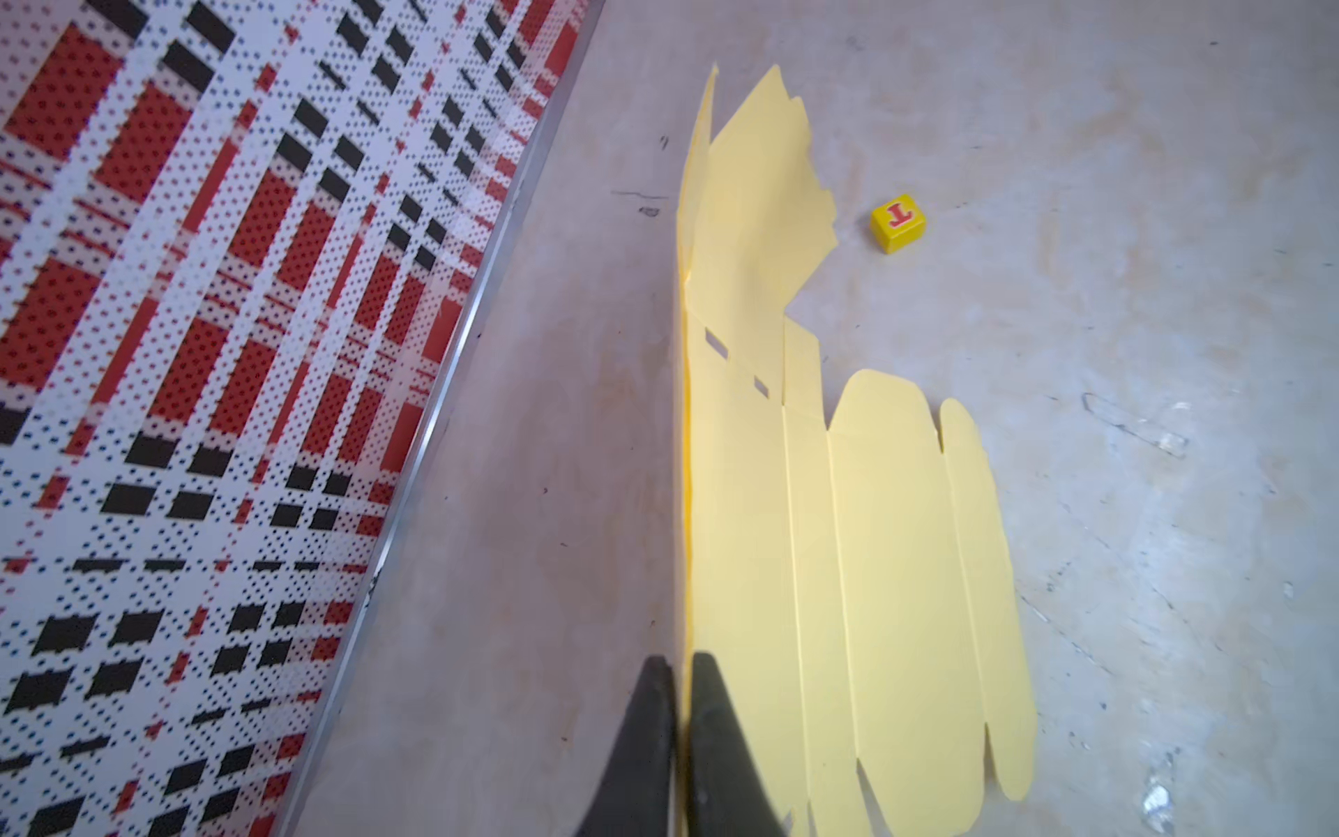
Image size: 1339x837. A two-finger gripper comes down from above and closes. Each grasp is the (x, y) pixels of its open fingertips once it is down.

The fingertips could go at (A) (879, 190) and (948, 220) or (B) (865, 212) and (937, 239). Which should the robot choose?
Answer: B

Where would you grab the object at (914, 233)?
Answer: [[865, 246], [928, 212]]

